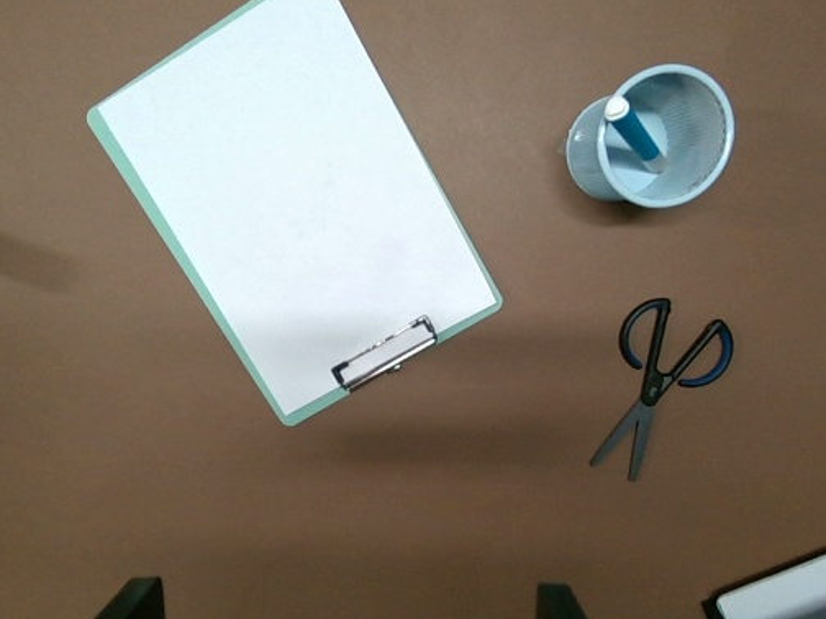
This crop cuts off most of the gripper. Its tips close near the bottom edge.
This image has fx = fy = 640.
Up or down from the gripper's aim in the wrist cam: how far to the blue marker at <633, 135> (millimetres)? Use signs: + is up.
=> 187
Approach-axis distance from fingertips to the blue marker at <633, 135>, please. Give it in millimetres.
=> 292
